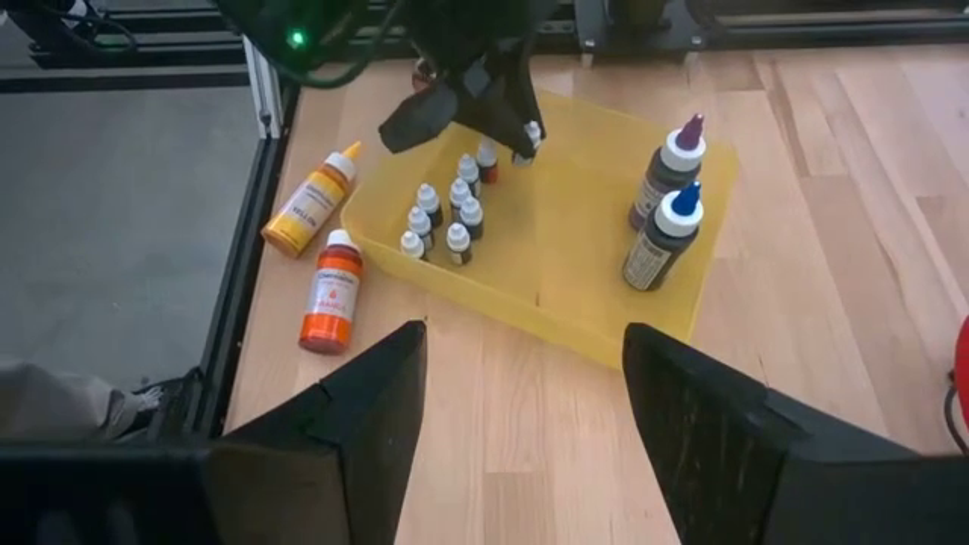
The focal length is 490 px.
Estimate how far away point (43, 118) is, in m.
1.700
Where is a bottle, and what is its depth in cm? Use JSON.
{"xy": [291, 229], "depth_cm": 39.6}
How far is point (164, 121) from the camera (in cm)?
166.5
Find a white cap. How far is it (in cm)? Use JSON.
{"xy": [459, 239], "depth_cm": 37.6}
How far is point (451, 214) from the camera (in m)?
0.414
